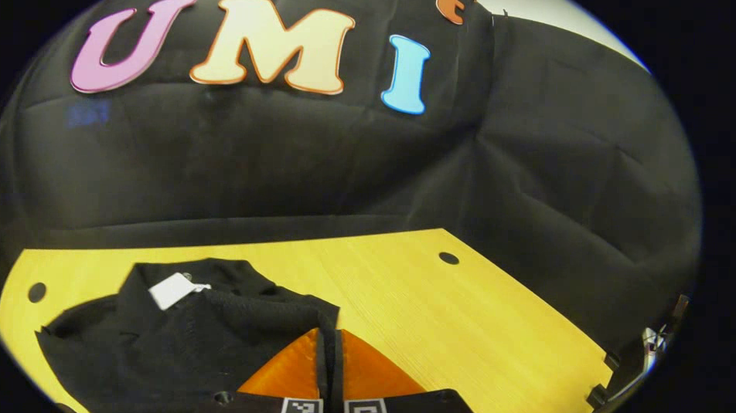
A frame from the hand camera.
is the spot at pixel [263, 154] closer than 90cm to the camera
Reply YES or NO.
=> YES
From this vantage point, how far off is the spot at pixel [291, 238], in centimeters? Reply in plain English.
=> Seen from the camera, the spot at pixel [291, 238] lies at a depth of 53.7cm.
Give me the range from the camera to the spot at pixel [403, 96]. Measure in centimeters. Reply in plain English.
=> The estimated depth of the spot at pixel [403, 96] from the camera is 57.9cm.
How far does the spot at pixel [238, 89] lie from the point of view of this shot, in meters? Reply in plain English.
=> From where the picture was taken, the spot at pixel [238, 89] is about 0.361m away.
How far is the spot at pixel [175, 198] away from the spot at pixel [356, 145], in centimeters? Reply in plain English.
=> From the spot at pixel [175, 198] to the spot at pixel [356, 145] it is 40.9cm.
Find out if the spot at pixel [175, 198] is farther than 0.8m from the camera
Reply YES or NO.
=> NO
